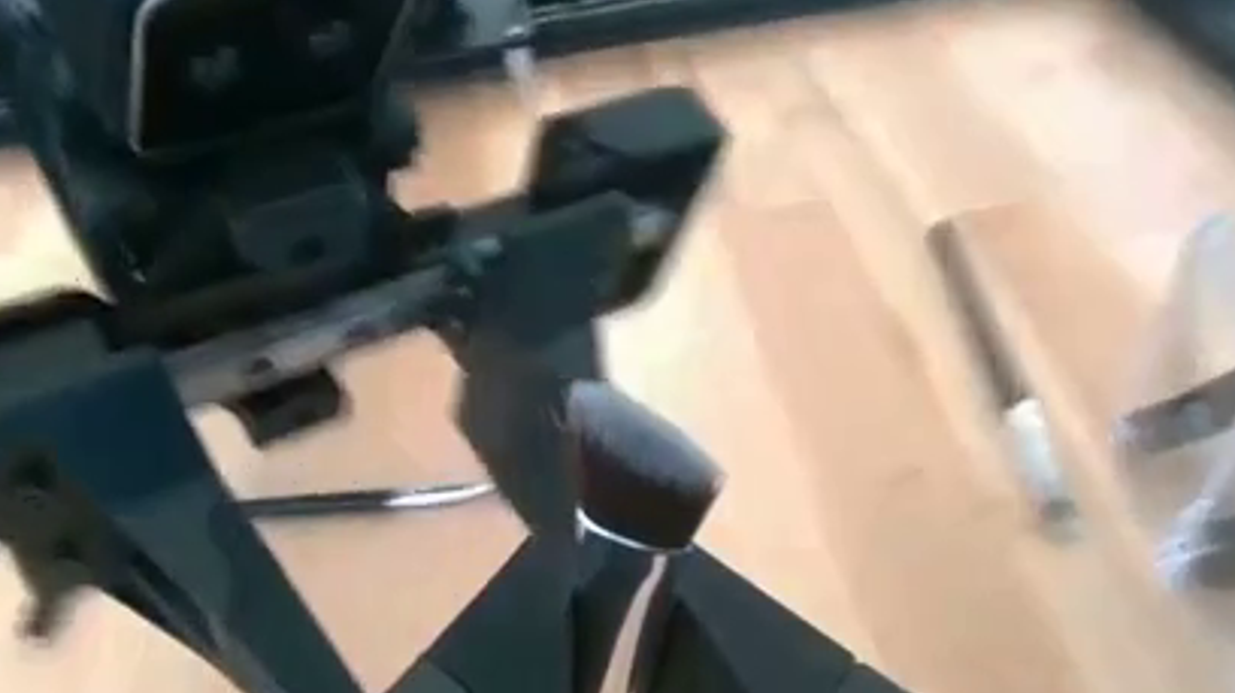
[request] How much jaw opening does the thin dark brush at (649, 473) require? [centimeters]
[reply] 1.4 centimeters
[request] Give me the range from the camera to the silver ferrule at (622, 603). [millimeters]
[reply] 94 millimeters
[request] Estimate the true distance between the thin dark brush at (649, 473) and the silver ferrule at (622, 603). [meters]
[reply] 0.014 meters
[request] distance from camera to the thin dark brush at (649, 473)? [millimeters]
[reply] 90 millimeters
